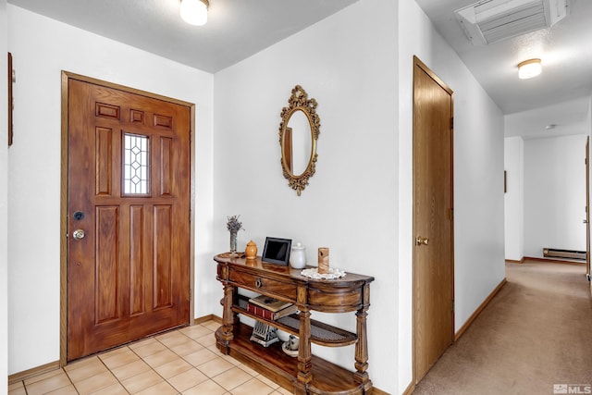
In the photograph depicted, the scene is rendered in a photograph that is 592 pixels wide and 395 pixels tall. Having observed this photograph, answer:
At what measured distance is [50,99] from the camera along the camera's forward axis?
7.44ft

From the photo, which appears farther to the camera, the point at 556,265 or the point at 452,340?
the point at 556,265

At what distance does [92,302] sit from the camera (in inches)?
96.3

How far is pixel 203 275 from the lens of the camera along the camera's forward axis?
3176 mm

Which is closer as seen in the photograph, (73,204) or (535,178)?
(73,204)

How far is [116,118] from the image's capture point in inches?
102

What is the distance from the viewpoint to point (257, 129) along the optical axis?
278 cm

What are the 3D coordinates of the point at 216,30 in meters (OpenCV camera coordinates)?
(-0.60, -1.27, 2.40)

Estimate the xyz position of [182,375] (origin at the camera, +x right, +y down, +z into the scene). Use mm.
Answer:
(-783, 1227, 2195)

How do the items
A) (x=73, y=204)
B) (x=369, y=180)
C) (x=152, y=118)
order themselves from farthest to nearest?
1. (x=152, y=118)
2. (x=73, y=204)
3. (x=369, y=180)

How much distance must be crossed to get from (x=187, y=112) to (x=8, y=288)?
6.27 ft

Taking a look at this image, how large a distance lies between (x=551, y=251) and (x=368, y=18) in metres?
6.70

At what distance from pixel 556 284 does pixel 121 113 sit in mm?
5919

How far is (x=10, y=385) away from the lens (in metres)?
2.06

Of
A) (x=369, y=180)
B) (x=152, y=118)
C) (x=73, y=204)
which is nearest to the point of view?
(x=369, y=180)

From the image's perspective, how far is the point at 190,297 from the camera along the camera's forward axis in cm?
307

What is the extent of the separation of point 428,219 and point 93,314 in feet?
8.60

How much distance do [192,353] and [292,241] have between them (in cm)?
119

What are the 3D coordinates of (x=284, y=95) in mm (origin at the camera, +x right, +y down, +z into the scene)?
(-92, -813, 2537)

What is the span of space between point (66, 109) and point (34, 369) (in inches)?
72.2

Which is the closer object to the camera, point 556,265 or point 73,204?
point 73,204

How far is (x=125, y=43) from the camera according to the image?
2629mm

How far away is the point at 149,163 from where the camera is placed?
9.12 ft
